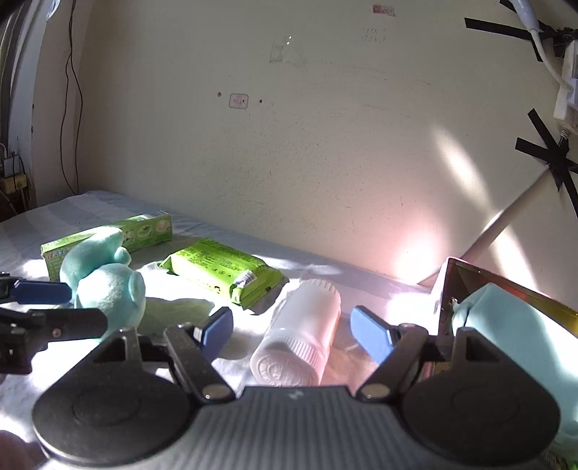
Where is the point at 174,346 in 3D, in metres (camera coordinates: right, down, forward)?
(-0.039, 0.032, 0.075)

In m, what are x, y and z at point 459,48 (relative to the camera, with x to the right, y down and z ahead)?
(0.226, -0.274, 0.236)

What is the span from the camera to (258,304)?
0.281m

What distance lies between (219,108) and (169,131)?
12.0 cm

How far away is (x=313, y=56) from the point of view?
311mm

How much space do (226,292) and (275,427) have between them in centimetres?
23.7

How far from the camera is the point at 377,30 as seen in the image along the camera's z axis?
0.871ft

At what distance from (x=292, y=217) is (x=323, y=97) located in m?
0.190

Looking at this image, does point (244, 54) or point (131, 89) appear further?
point (131, 89)

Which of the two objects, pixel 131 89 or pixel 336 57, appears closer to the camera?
pixel 336 57

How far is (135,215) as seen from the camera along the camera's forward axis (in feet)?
1.456

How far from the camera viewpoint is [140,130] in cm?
45.0

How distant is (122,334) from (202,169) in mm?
414

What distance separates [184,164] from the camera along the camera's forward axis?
17.58 inches

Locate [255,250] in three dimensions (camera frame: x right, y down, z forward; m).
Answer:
(-0.060, 0.003, 0.405)

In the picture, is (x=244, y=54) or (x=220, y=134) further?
(x=220, y=134)

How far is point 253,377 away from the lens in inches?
7.64

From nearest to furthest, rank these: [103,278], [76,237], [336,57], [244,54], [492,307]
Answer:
[103,278] → [492,307] → [76,237] → [336,57] → [244,54]

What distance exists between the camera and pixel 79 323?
0.106 m

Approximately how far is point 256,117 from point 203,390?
39.6 centimetres

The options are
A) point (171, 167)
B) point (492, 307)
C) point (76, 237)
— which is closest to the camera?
point (492, 307)

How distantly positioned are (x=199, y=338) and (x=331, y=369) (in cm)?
15.4

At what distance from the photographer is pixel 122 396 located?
46 millimetres
